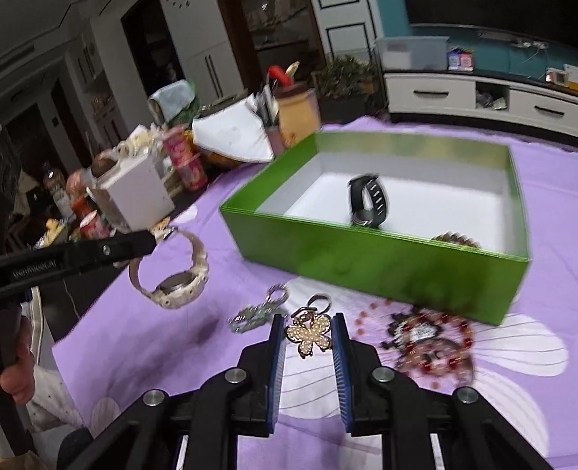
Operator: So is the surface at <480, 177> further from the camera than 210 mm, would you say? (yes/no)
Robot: Yes.
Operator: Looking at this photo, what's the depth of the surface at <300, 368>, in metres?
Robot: Estimated at 0.198 m.
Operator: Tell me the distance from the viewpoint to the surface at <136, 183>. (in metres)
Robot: Its depth is about 0.430 m.
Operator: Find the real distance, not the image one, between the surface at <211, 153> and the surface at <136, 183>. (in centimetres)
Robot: Looks like 15.9 cm.
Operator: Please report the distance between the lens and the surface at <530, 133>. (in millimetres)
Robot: It's roughly 1213 mm from the lens.
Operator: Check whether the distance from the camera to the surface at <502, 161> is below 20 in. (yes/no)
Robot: Yes.
